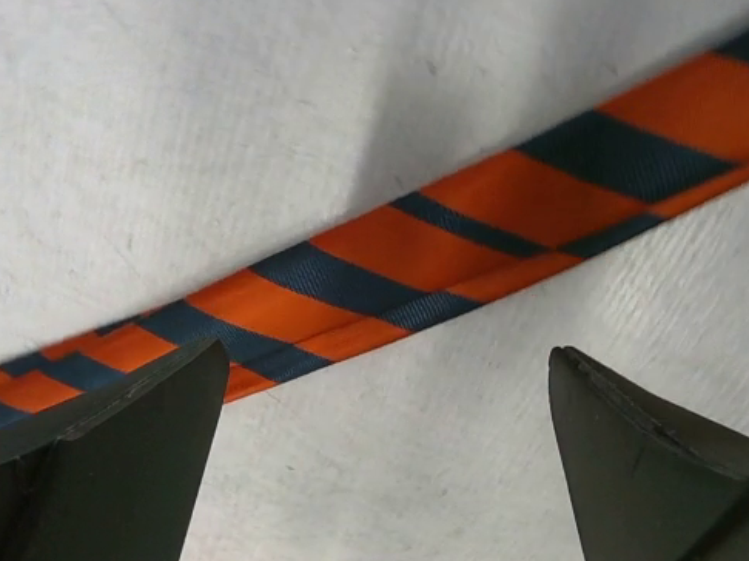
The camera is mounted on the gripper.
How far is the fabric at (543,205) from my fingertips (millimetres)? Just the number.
76

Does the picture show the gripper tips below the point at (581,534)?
no

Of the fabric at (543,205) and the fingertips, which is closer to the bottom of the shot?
the fingertips

